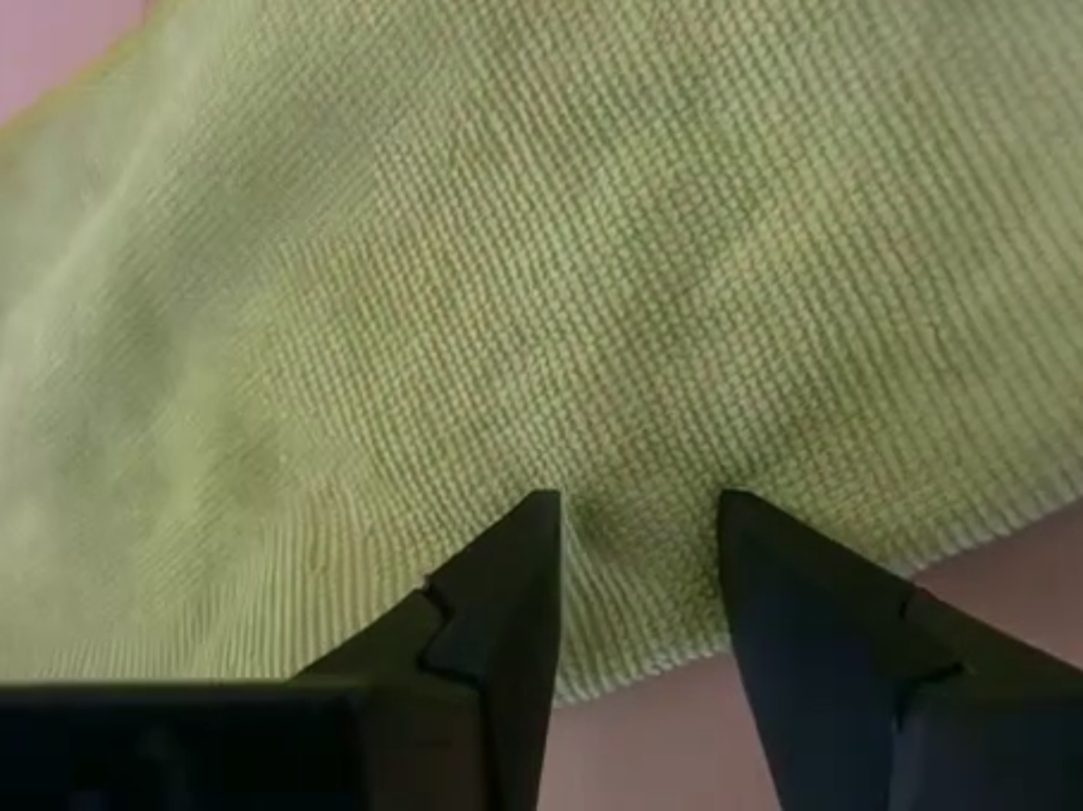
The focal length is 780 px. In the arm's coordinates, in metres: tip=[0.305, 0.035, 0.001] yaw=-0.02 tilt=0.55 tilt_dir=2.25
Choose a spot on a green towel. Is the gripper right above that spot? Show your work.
Green towel: at (833, 230)
Going straight down, the gripper lands at: (643, 523)
Error right in the picture: about 0.027 m
Error up in the picture: about 0.039 m
Picture right, in the arm's axes = (cos(yaw), sin(yaw)) = (cos(-0.02), sin(-0.02)) = (1.000, -0.020)
Picture up, in the arm's axes = (-sin(yaw), cos(yaw)) = (0.020, 1.000)
Move = error right * picture right + error up * picture up = 0.027 * (1.000, -0.020) + 0.039 * (0.020, 1.000) = (0.028, 0.038) m
New position = tip + move = (0.305, 0.035) + (0.028, 0.038) = (0.333, 0.073) m
Length of the move = sqrt(0.028^2 + 0.038^2) = 0.047 m
Lined up (within 0.02 m)? 0.047 >= 0.02, so no
